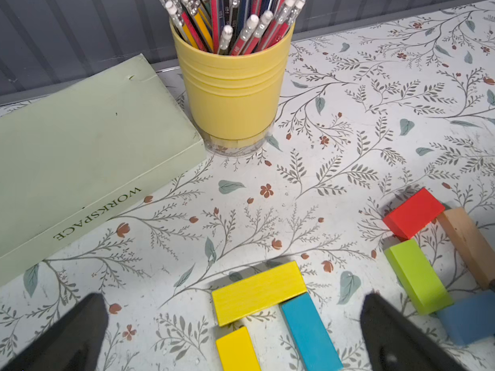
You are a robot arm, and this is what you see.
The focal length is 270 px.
TCP approach distance the lime green block located at (430, 298): 10.6 centimetres
closer to gripper tips (the pale green book located at (41, 173), the teal block located at (321, 360)): the teal block
forward TCP travel left to the yellow block located at (276, 285): 11.7 centimetres
